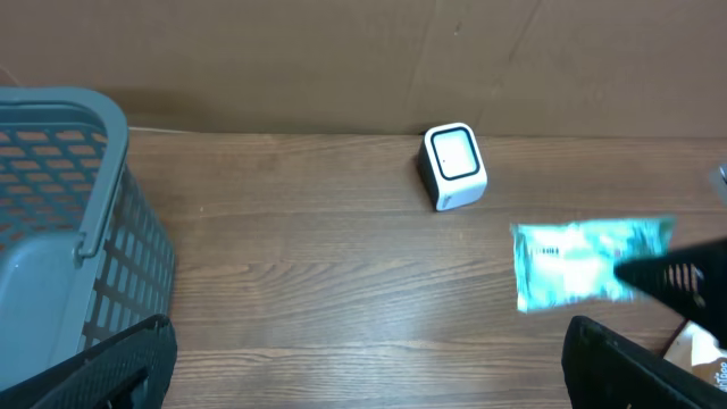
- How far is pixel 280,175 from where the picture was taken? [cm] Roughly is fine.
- 65 cm
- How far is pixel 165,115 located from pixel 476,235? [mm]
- 587 mm
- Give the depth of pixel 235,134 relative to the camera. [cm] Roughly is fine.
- 68 cm
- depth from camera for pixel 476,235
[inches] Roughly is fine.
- 25 in
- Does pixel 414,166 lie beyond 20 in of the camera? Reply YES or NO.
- YES
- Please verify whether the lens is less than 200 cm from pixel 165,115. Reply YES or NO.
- YES
